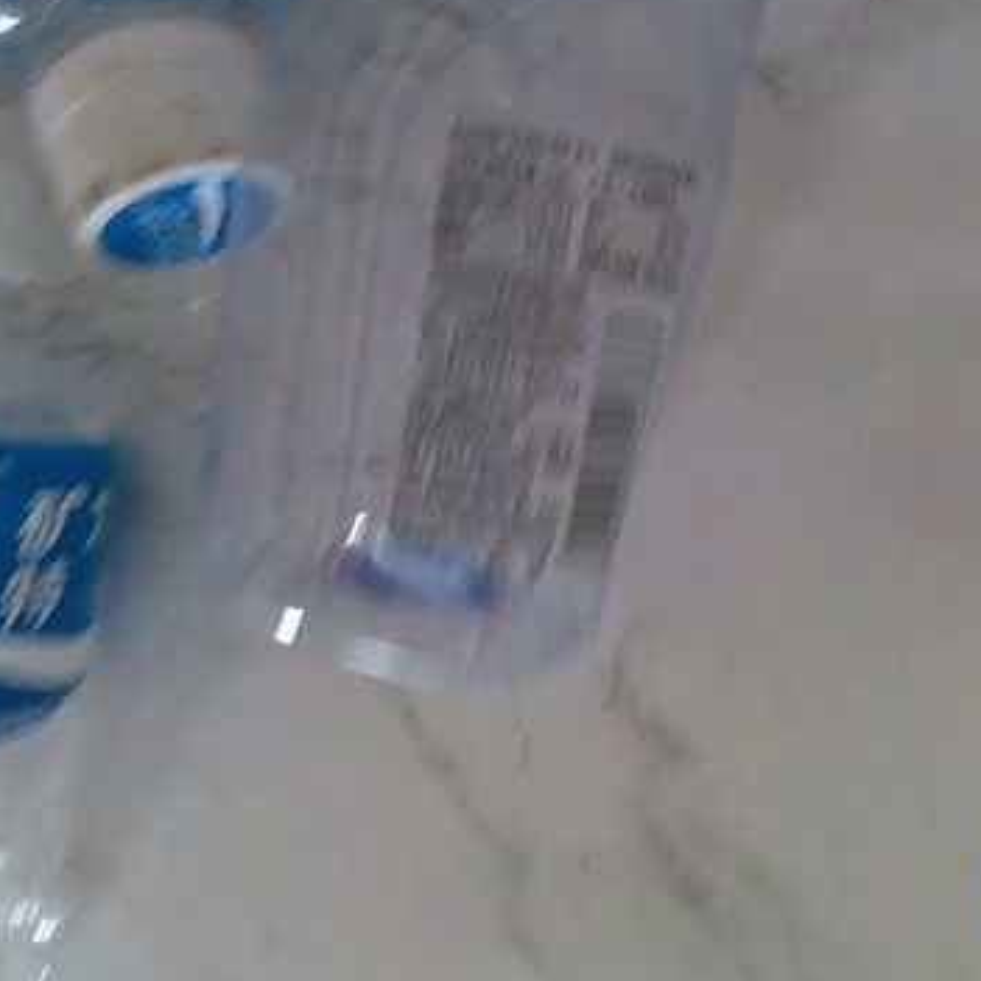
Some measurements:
### After a horizontal flip of this photo, the white cap at <146, 113> would be on which side of the gripper: left or right?
Right

### Suppose the lens faces north horizontally: is the white cap at <146, 113> more to the east or west of the image centre?
West

